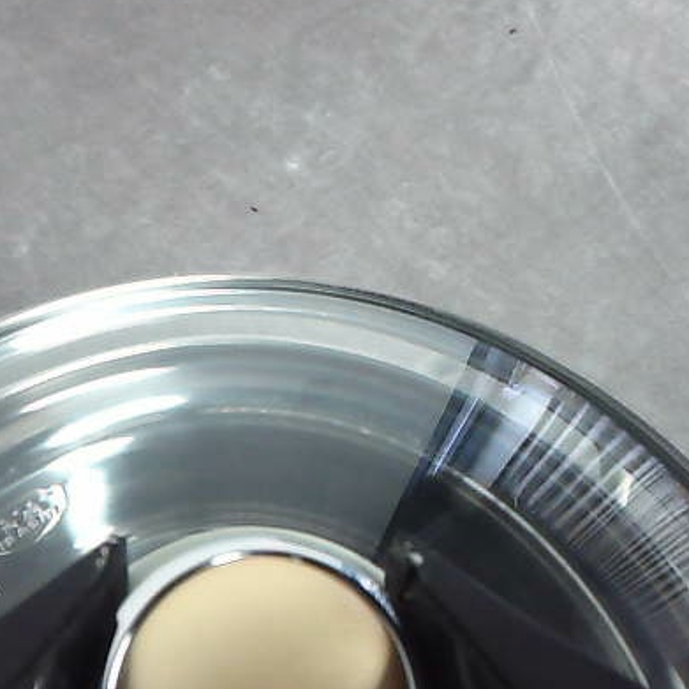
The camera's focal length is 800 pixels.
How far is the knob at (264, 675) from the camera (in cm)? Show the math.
Actual size ~ 3.9 cm
Endpoints: (104, 675), (413, 675)
Size in the image = 413 - 104 = 309 px
Distance from the camera = focal length * actual size / size in the image = 800 * 3.9 / 309 = 10.1 cm
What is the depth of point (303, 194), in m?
0.436
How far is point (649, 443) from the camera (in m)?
0.175
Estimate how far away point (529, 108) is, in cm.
47.5
